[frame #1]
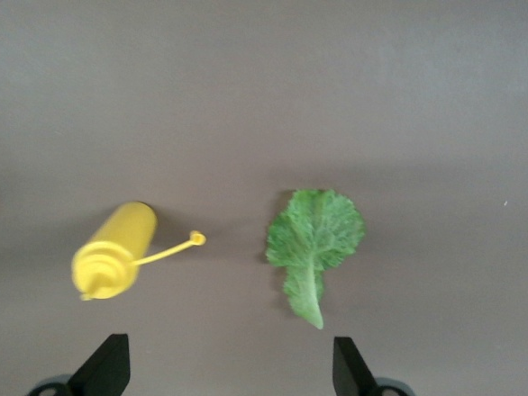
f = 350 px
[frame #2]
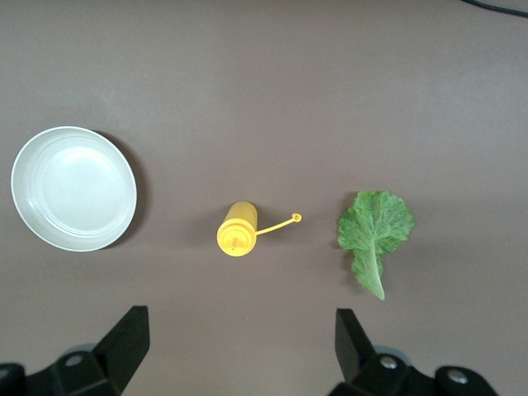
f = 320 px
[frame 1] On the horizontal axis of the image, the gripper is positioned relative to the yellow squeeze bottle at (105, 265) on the right.
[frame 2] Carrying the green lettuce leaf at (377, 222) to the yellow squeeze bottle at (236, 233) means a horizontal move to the left in the frame.
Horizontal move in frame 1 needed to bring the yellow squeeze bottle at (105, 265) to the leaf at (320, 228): right.
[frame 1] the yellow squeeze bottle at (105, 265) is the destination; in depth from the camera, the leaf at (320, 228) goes closer
